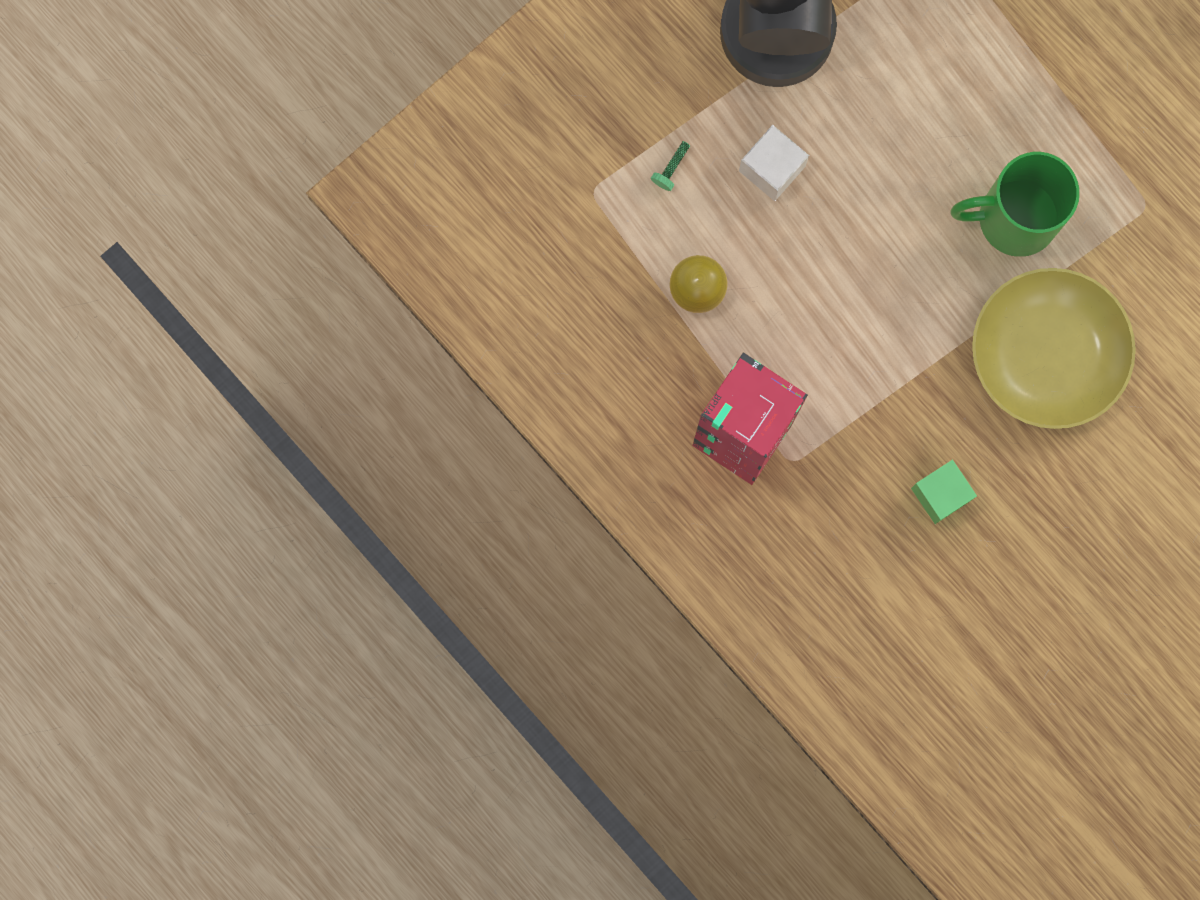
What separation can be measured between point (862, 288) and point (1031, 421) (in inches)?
8.35

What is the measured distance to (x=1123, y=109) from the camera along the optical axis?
251.6 cm

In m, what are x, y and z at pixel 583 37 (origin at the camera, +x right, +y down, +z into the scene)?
(-0.017, -0.414, 2.525)

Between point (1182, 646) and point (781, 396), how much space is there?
499 millimetres

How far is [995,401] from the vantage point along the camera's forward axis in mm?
2447

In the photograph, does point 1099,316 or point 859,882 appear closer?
point 1099,316

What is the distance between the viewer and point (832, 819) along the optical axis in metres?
3.13

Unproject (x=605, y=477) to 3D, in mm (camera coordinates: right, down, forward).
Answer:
(5, 27, 2466)

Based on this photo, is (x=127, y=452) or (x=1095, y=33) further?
(x=127, y=452)

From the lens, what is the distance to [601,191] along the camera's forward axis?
2.50m

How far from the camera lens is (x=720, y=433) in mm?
2293

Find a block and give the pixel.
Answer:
[943,491]

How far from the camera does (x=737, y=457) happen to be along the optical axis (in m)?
2.36

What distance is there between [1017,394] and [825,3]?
426 mm

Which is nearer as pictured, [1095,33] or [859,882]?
[1095,33]

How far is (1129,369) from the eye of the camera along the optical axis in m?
2.45

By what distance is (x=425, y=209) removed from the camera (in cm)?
250.1

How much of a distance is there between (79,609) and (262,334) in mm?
415

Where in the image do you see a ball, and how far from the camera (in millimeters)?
[698,284], 2434 millimeters
